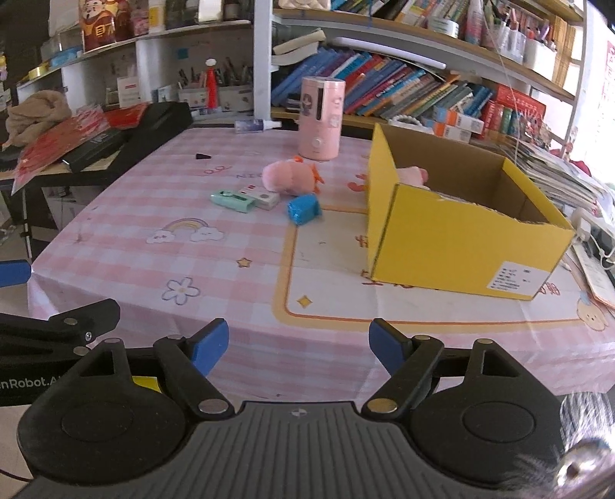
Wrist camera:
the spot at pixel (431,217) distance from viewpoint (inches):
10
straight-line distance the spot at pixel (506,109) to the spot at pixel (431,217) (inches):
32
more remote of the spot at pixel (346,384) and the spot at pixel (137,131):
spot at pixel (137,131)
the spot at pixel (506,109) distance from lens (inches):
25
